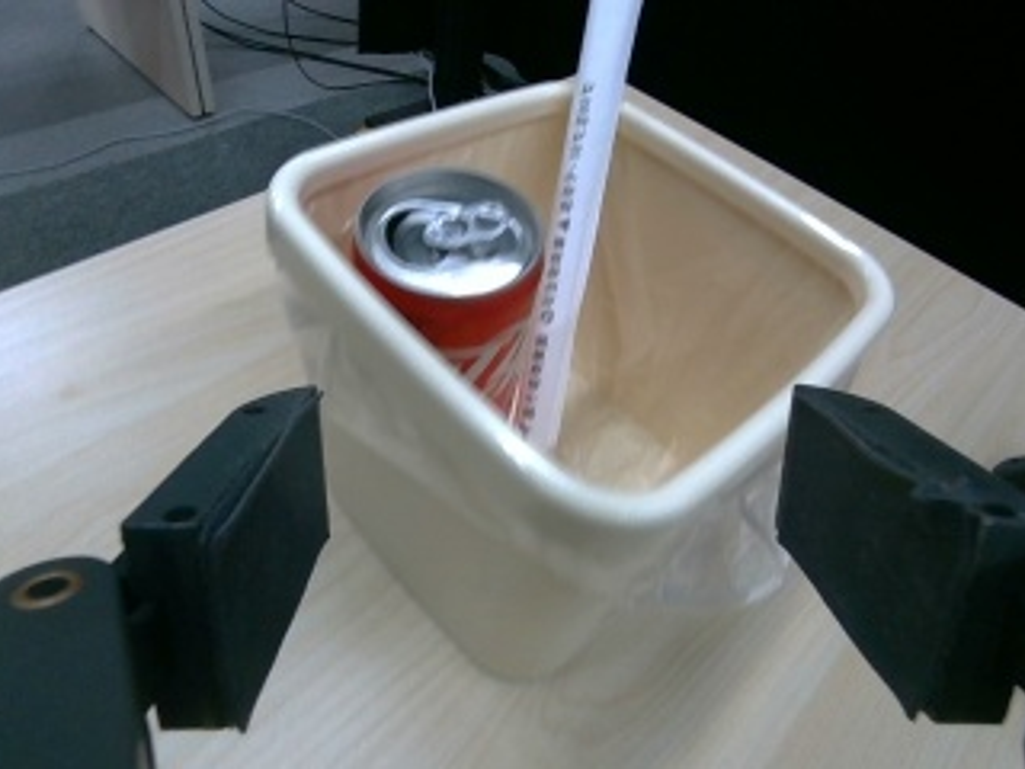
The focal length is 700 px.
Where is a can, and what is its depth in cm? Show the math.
Location: (459, 267)
Opposite edges: (388, 183), (526, 321)
Apparent span = sqrt((526 - 388)^2 + (321 - 183)^2) = 195 px
True span ≈ 5.8 cm
Depth = focal length * true span / apparent span = 700 * 5.8 / 195 = 20.8 cm
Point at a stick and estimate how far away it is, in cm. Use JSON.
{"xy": [578, 225], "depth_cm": 23.5}
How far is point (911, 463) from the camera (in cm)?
7.7
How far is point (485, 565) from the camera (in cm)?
22.0
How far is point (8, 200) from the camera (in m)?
1.34
